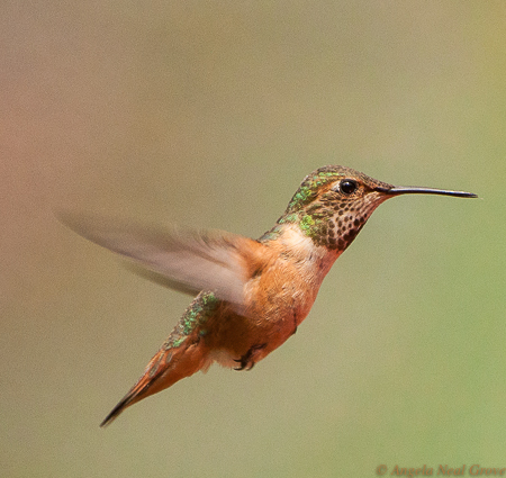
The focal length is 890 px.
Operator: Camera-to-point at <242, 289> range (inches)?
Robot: 6.1 inches
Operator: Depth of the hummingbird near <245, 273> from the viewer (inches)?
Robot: 6.1 inches
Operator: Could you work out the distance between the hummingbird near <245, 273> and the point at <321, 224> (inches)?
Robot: 0.6 inches
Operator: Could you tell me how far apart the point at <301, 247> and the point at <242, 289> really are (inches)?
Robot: 0.5 inches
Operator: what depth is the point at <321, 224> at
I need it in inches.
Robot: 6.2 inches
